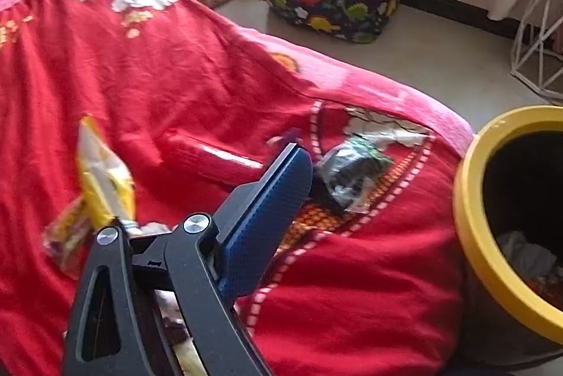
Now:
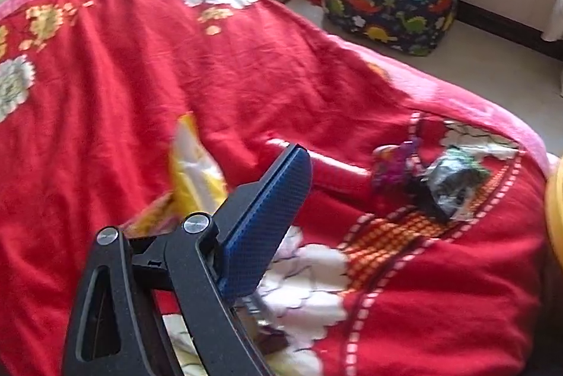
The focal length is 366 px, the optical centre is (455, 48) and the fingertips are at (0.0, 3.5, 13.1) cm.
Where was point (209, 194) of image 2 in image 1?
[114, 192]
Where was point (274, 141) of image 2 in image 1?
[175, 137]
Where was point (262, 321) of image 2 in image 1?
[162, 313]
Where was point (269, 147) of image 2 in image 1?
[171, 143]
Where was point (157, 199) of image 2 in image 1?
[74, 201]
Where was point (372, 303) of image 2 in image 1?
[264, 299]
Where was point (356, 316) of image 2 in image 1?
[249, 311]
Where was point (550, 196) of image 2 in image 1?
[457, 184]
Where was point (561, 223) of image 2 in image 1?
[465, 212]
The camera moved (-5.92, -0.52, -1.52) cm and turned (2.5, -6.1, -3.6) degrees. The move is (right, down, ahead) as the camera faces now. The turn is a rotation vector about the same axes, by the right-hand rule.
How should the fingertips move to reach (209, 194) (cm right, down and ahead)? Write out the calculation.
Match in image 1: (114, 192)
Lens distortion: too large to triangulate
Depth ≈ 18.1 cm
Right of the camera ≈ -15.8 cm
Down from the camera ≈ 9.3 cm
From the fingertips = (right, down, depth) - fingertips = (-15.8, 9.3, 18.1) - (0.0, 3.5, 13.1) = (-15.8, 5.8, 5.0) cm
Between the fingers? no
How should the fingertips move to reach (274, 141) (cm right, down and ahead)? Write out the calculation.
Match in image 1: (175, 137)
Lens distortion: too large to triangulate
Depth ≈ 25.4 cm
Right of the camera ≈ -14.1 cm
Down from the camera ≈ 7.2 cm
From the fingertips = (right, down, depth) - fingertips = (-14.1, 7.2, 25.4) - (0.0, 3.5, 13.1) = (-14.1, 3.7, 12.3) cm
Between the fingers? no
